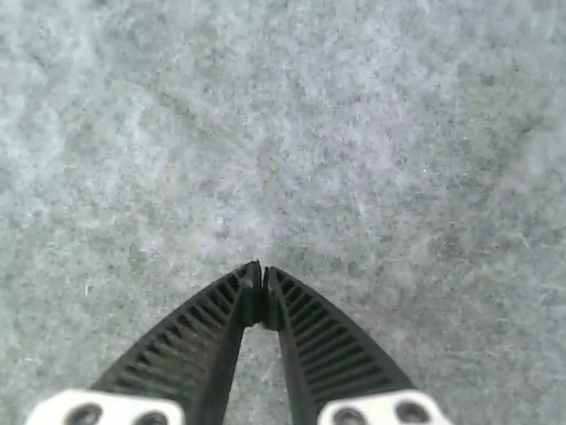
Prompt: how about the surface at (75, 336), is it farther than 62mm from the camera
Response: Yep.

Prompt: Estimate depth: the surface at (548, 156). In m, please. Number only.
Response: 0.144

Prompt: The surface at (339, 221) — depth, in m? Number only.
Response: 0.136

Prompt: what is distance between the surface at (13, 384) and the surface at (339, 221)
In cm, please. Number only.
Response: 11.6

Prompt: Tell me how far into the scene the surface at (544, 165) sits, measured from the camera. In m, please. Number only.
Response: 0.144

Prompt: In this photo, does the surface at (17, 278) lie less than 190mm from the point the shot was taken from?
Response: Yep.

